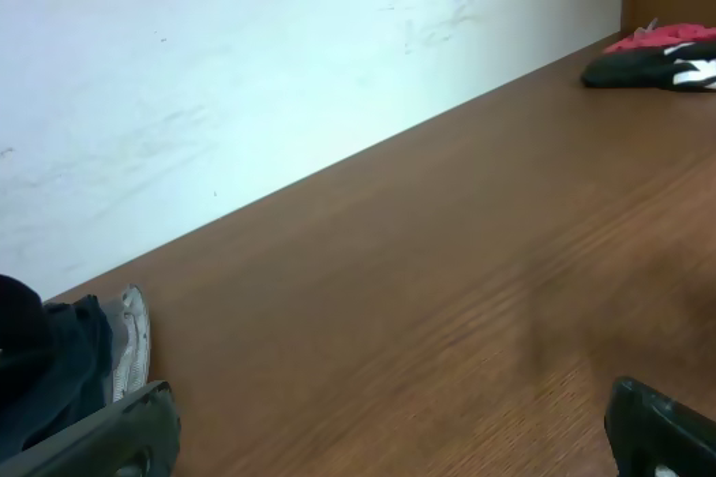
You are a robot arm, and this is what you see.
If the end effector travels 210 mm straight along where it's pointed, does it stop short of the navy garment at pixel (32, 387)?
nope
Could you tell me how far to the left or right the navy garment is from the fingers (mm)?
left 249
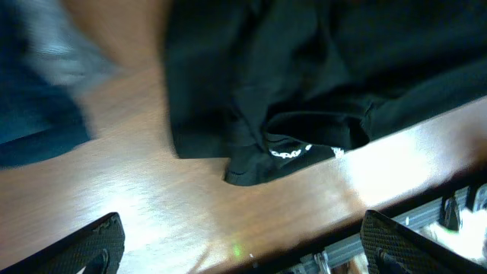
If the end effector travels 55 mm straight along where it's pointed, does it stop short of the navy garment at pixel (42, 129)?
yep
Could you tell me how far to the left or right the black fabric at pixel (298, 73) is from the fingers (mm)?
right 51
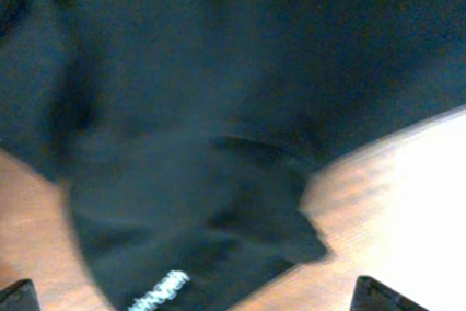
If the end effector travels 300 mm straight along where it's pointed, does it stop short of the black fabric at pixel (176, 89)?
nope
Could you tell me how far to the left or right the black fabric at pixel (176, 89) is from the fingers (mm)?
left 13
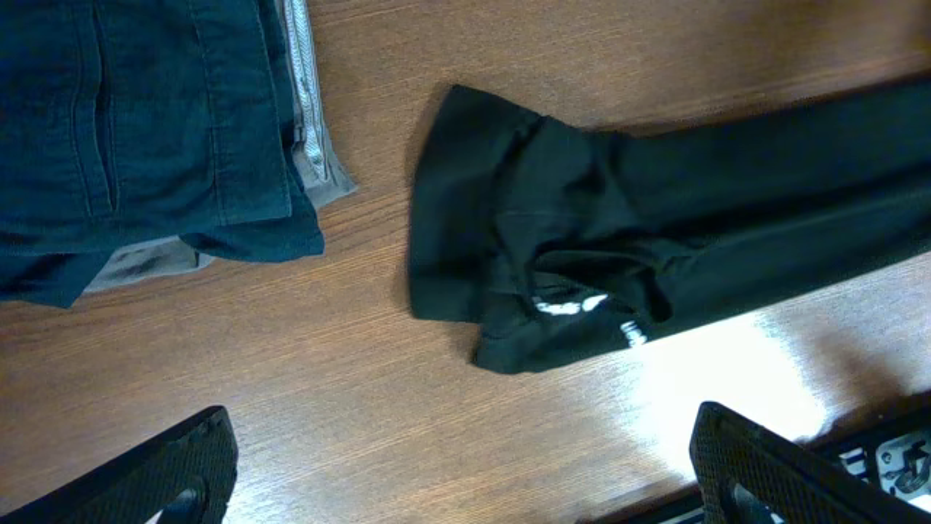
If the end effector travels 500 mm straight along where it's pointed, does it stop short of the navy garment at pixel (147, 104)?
nope
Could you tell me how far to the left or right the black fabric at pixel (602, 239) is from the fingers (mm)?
right 113
